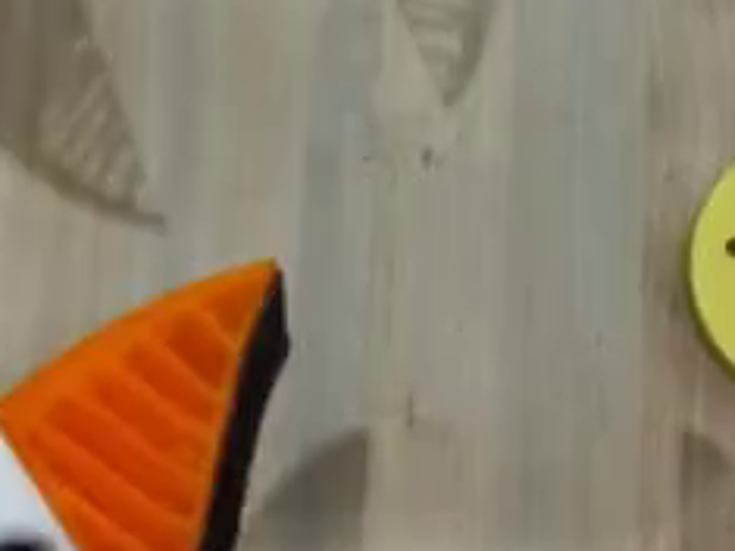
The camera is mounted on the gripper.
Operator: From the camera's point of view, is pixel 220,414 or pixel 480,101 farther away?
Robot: pixel 480,101
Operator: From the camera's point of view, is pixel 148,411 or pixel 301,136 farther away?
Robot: pixel 301,136
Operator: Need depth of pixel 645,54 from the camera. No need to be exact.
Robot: 39 cm
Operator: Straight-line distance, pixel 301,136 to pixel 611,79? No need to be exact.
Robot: 11 cm
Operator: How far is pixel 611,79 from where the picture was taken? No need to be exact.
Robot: 39 cm
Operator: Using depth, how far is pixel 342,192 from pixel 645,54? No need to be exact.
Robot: 12 cm
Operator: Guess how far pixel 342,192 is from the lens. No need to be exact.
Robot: 39 cm
